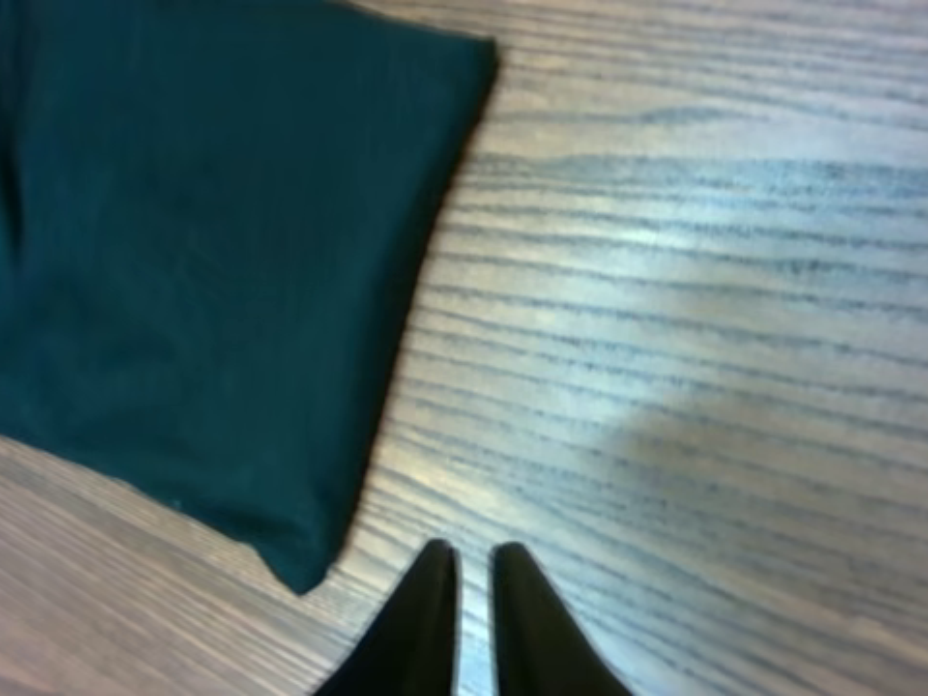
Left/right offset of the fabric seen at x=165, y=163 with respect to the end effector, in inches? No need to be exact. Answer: The lateral offset of the fabric seen at x=165, y=163 from the gripper fingertips is 5 inches to the left.
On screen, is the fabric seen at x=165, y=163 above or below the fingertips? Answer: In the photo, the fabric seen at x=165, y=163 is above the fingertips.
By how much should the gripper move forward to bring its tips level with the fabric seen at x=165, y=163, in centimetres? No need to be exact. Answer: The fabric seen at x=165, y=163 lies ahead of the gripper tips, along the gripper axis, by 17 centimetres.
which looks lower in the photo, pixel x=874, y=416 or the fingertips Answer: In the photo, the fingertips appear lower than pixel x=874, y=416.
